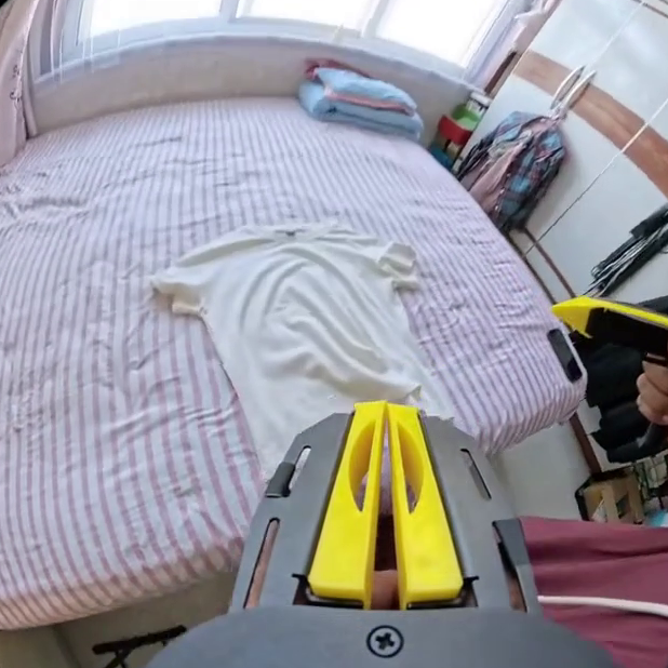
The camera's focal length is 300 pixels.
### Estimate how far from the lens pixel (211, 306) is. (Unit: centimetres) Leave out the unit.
56.9

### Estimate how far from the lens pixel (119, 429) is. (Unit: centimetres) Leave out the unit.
41.2

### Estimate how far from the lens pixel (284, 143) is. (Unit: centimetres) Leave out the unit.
100.7

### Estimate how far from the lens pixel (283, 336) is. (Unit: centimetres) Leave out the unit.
55.9

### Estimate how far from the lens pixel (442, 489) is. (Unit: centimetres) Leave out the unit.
7.2

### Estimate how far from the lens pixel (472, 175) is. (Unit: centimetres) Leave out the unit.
144.6

